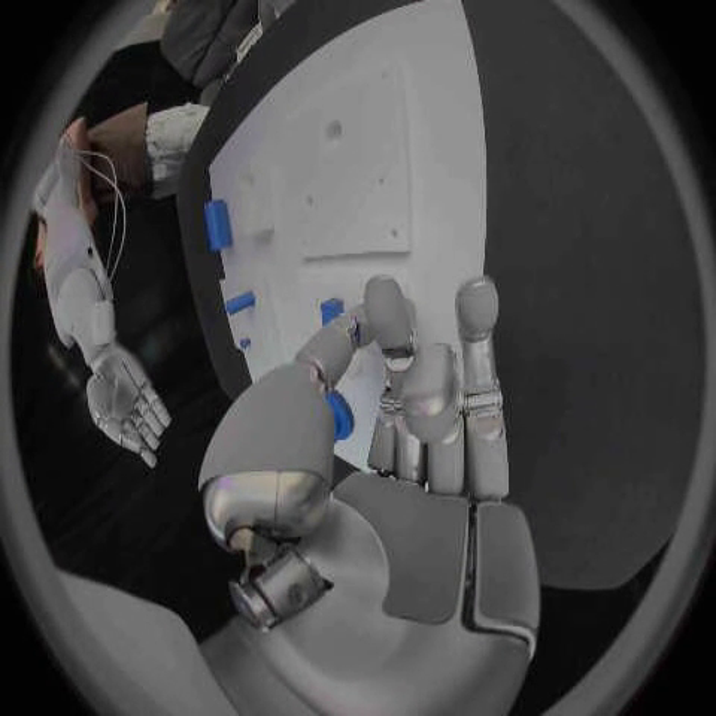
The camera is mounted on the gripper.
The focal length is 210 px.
[request] How much farther from the viewer is the surface at (240, 272) than the surface at (525, 500)? In inches, please. Round it. Don't use digits.
[reply] Four inches
[request] I'm trying to figure out if the surface at (217, 337) or the surface at (237, 342) is closer to the camera. Which?
[reply] The surface at (237, 342)
[request] the depth at the surface at (376, 149)? In inches, please. Round it. Don't use digits.
[reply] Five inches
[request] How far is the surface at (433, 251) from where the picture was taken? In inches, please. Round it. Don't use digits.
[reply] Five inches
[request] From where this photo was taken, how far away is the surface at (422, 313)? In inches, please. Round it. Don't use digits.
[reply] Six inches
[request] From the surface at (525, 500), how far is the surface at (237, 342)? In inches, please. Round it. Don't use digits.
[reply] Eighteen inches
[request] Report the point-to-point distance between the surface at (376, 149) and the surface at (240, 272). In inches, please. Round it. Don't use digits.
[reply] Nine inches
